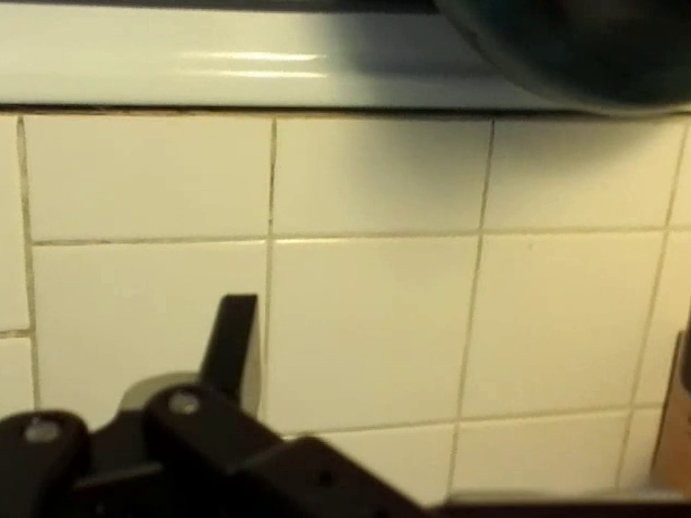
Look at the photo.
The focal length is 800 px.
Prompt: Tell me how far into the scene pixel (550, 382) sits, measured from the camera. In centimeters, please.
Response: 46.2

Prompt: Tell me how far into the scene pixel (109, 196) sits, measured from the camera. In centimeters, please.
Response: 36.5

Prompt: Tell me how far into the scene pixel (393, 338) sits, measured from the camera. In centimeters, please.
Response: 42.7

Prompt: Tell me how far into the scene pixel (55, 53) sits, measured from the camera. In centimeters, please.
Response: 33.9

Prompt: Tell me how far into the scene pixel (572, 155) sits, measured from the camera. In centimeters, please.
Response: 41.3

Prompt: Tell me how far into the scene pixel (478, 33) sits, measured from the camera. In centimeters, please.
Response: 29.1

